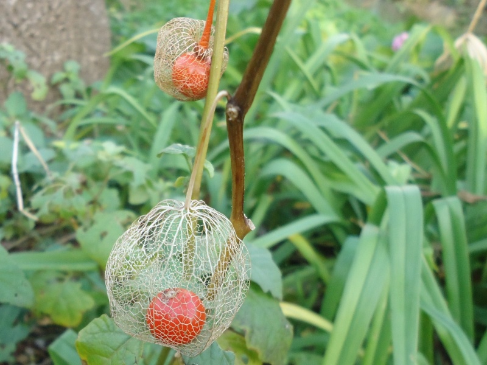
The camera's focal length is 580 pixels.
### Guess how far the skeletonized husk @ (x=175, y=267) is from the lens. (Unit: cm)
Seen from the camera, the skeletonized husk @ (x=175, y=267) lies at a depth of 17.8 cm.

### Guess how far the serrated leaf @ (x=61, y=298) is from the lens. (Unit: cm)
Seen from the camera, the serrated leaf @ (x=61, y=298) lies at a depth of 27.9 cm.

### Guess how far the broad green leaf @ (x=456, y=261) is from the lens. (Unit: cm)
Seen from the camera, the broad green leaf @ (x=456, y=261) lies at a depth of 30.9 cm.

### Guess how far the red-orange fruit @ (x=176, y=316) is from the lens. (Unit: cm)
Seen from the camera, the red-orange fruit @ (x=176, y=316) lies at a depth of 17.5 cm.

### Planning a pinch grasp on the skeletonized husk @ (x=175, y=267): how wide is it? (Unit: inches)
Edge to edge, the skeletonized husk @ (x=175, y=267) spans 1.8 in.

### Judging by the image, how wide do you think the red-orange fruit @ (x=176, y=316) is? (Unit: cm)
The real width of the red-orange fruit @ (x=176, y=316) is roughly 1.7 cm.

